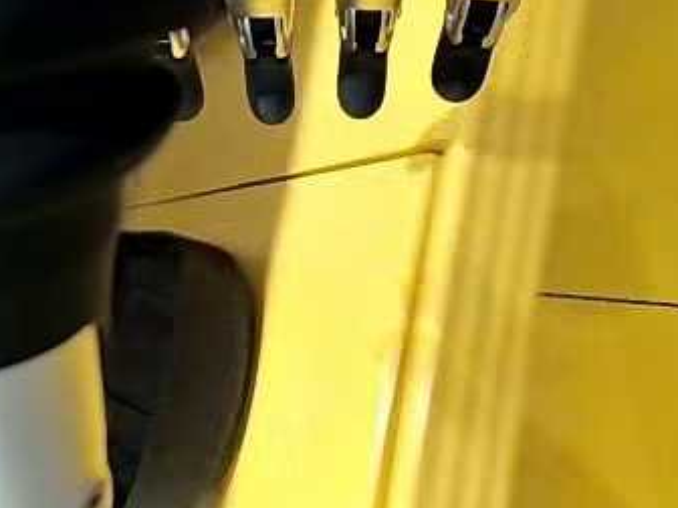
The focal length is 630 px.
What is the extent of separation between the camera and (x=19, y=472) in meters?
0.093

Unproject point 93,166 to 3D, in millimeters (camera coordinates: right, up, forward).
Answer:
(-27, 10, 70)

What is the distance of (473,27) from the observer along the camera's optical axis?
15.7cm

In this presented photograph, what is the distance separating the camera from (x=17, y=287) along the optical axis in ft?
0.250

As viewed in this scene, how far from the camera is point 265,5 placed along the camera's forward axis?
6.02 inches

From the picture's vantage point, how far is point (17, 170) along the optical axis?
0.211ft

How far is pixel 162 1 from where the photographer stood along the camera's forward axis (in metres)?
0.064

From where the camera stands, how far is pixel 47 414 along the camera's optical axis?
9.1cm

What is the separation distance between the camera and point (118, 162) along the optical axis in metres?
0.072

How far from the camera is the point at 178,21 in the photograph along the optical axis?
68mm

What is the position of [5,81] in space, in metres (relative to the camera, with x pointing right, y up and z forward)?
(-0.031, 0.016, 0.059)

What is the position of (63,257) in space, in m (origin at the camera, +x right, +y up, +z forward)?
(-0.033, 0.000, 0.077)
